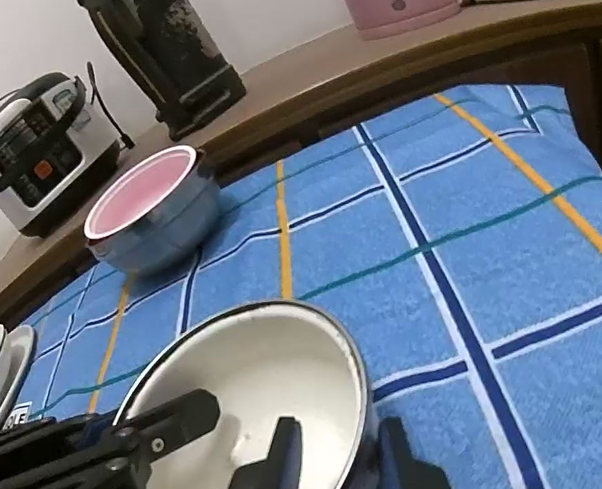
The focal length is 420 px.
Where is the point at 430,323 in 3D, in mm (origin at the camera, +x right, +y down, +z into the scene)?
(56, 33, 173)

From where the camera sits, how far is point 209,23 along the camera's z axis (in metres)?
0.70

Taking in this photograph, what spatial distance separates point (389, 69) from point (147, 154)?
1.139 feet

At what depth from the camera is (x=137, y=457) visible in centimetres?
11.5

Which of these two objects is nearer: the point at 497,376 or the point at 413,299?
the point at 497,376

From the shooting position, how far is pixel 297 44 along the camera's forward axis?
730 millimetres

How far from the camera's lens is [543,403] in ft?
0.39

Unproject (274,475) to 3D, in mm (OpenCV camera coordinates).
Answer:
(-7, 50, 83)

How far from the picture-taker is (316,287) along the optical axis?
0.23 m

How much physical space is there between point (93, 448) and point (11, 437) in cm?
6.0

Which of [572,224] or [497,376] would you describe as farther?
[572,224]

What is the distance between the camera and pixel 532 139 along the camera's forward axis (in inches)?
9.69

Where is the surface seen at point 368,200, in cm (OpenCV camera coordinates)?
(4.4, -2.9, 27.5)

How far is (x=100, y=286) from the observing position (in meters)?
0.39

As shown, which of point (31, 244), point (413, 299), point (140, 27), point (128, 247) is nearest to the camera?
point (413, 299)

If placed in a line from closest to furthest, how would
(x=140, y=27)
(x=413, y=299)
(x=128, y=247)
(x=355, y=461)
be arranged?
(x=355, y=461) < (x=413, y=299) < (x=128, y=247) < (x=140, y=27)

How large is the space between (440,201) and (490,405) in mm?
139

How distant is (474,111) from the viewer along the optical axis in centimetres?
30.2

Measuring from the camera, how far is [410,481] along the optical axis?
0.250ft

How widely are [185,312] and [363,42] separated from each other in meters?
0.40

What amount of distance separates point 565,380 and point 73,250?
0.52m

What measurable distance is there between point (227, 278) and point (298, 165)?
0.444 ft

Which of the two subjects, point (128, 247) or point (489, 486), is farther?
point (128, 247)
